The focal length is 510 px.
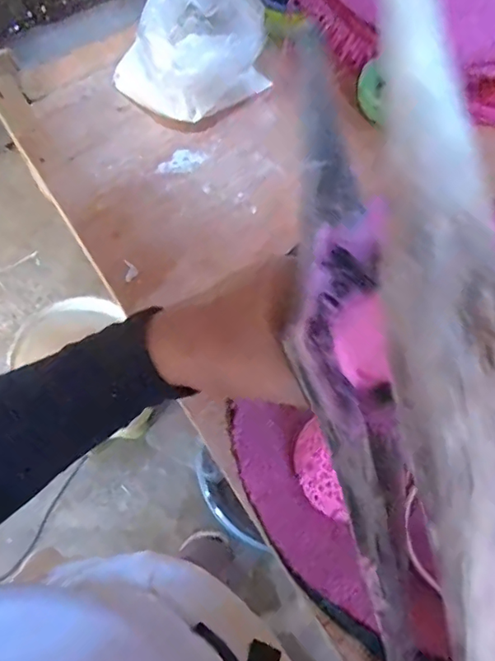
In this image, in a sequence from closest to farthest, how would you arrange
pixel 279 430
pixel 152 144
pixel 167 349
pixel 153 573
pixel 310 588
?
1. pixel 167 349
2. pixel 310 588
3. pixel 279 430
4. pixel 153 573
5. pixel 152 144

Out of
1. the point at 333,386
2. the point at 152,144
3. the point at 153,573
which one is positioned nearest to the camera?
the point at 333,386

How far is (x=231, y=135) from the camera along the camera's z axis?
0.47 metres

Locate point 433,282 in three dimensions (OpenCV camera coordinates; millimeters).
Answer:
(64, -17, 175)

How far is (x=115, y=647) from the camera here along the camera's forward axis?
0.853 ft

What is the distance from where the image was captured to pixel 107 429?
0.30 m

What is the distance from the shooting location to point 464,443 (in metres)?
0.18

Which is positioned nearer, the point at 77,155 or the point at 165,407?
the point at 77,155

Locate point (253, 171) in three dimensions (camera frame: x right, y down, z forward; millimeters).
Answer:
(5, -141, 454)

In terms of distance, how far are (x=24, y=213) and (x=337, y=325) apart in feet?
2.25

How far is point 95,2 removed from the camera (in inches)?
27.52

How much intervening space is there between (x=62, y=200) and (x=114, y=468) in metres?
0.93

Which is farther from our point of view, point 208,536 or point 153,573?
point 208,536

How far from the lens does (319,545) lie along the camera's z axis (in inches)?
13.58

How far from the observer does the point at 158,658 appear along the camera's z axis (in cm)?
27.0

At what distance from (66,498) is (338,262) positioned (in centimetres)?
118.7

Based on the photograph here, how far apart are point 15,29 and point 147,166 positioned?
15.54 inches

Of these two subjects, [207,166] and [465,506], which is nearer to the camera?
[465,506]

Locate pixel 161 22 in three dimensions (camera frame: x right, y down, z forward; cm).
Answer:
(-7.2, -25.9, 43.1)

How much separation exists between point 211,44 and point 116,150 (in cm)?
12.3

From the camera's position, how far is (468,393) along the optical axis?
0.18 meters

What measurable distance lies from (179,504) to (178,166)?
2.992 ft

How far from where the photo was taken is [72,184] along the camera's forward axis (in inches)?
17.69
